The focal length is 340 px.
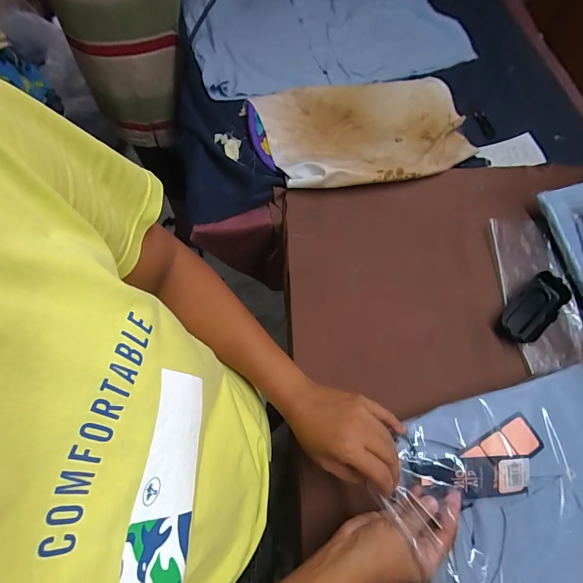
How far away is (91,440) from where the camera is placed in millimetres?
153

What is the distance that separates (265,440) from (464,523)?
0.779ft

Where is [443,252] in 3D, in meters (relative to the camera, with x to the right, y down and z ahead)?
(0.228, -0.059, 0.508)

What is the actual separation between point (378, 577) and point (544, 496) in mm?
217

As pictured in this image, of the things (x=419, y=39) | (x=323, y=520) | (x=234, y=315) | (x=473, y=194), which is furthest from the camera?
(x=419, y=39)

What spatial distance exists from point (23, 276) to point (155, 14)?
105.1 centimetres

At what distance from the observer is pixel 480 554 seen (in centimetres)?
35.7

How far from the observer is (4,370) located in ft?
0.421

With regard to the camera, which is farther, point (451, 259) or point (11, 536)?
point (451, 259)

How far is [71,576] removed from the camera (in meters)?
0.141

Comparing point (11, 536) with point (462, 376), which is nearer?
point (11, 536)

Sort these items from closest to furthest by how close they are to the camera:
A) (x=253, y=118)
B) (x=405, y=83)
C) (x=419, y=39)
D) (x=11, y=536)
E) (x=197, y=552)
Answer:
1. (x=11, y=536)
2. (x=197, y=552)
3. (x=253, y=118)
4. (x=405, y=83)
5. (x=419, y=39)

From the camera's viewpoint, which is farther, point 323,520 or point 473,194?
point 473,194

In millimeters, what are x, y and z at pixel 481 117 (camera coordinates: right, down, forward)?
(390, -357, 695)

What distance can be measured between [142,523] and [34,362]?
100 mm

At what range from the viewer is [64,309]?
14.8 cm

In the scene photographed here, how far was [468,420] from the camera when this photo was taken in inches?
15.63

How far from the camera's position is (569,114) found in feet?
2.109

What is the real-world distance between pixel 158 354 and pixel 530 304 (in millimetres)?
513

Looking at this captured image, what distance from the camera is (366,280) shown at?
0.525 m

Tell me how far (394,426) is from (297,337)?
7.93 inches

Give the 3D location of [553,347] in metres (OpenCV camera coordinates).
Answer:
(0.363, 0.077, 0.470)

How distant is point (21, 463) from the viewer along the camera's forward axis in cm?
13.2
